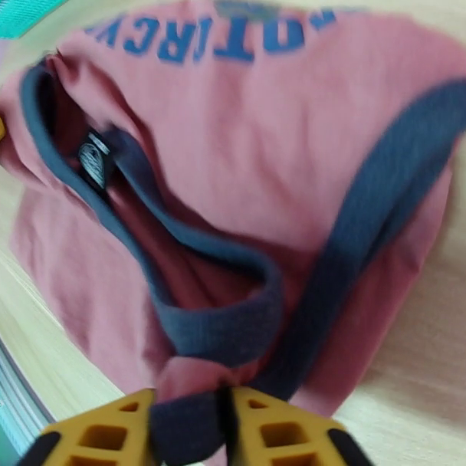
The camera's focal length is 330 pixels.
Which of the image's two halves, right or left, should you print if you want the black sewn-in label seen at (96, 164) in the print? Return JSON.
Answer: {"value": "left"}
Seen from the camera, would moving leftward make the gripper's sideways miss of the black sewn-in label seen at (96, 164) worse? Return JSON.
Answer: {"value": "no"}
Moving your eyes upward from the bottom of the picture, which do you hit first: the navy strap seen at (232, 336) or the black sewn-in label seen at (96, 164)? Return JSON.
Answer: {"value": "the navy strap"}
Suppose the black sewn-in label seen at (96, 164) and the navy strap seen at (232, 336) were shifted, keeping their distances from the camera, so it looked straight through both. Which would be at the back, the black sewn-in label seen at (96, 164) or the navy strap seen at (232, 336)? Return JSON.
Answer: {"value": "the black sewn-in label"}
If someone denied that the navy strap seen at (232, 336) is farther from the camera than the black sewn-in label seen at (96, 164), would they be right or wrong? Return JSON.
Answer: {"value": "right"}
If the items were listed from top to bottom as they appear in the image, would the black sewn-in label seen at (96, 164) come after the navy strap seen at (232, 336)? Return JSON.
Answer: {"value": "no"}
